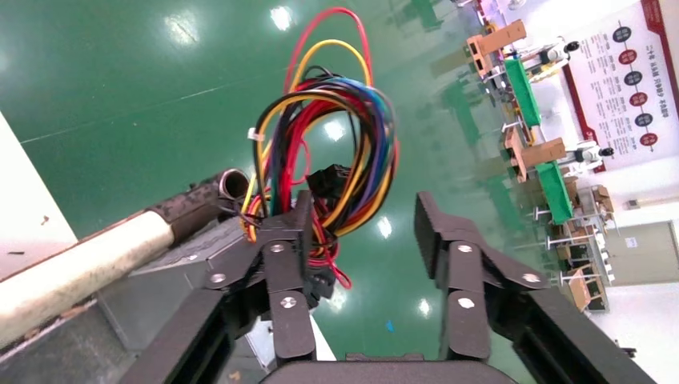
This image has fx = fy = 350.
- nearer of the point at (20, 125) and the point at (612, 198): the point at (20, 125)
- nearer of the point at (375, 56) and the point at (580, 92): the point at (375, 56)
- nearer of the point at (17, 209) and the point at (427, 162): the point at (17, 209)
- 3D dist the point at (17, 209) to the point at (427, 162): 2.9 m
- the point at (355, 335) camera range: 1.7 m
